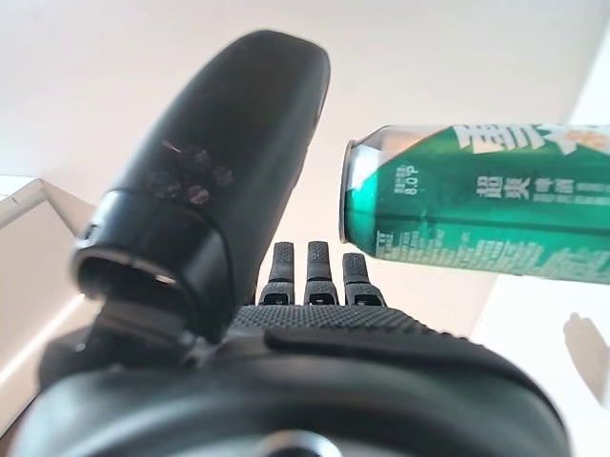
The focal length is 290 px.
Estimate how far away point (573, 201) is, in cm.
9.6
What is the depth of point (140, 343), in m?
0.05
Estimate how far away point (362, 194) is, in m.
0.12
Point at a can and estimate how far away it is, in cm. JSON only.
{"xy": [496, 214], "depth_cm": 10.2}
